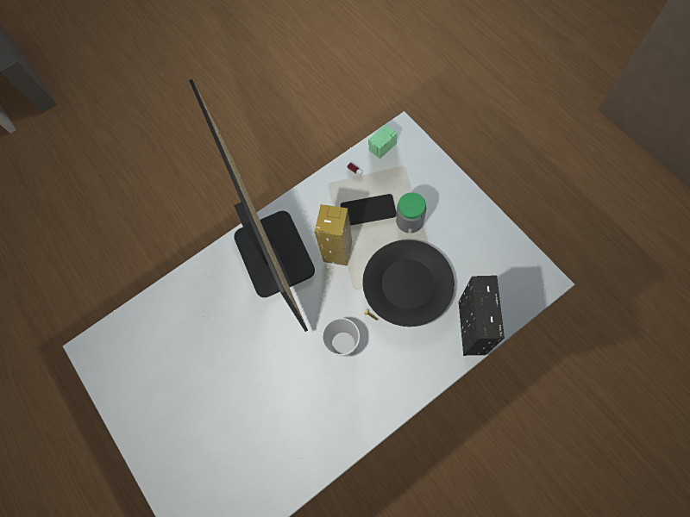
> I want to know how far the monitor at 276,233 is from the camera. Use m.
1.44
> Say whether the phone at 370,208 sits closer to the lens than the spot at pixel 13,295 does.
Yes
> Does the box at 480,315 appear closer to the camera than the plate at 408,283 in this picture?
Yes
